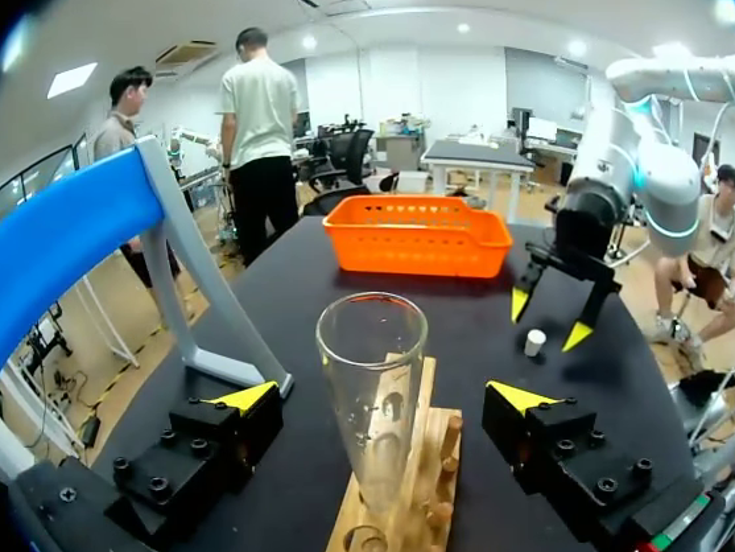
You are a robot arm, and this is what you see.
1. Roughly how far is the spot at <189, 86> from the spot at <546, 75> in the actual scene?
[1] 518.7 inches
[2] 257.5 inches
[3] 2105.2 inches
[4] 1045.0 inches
2
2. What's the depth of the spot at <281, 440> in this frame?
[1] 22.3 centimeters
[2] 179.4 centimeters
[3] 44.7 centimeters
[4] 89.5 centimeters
1
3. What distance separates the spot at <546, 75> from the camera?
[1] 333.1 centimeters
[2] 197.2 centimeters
1
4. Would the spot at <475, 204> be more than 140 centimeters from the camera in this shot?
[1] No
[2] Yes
2
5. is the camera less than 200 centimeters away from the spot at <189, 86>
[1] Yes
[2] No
2
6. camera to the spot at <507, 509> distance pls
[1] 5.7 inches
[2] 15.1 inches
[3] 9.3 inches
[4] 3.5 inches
1
